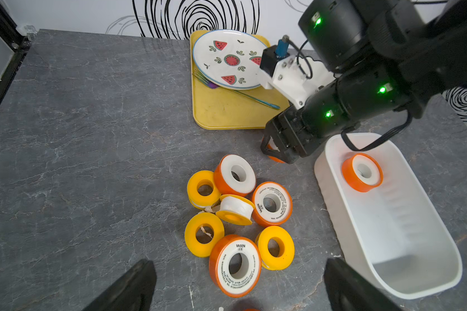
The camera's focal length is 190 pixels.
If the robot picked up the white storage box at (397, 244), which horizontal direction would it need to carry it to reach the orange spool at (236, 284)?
Left

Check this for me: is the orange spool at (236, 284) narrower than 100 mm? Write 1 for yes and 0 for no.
1

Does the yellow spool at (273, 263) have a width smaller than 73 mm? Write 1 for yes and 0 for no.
1

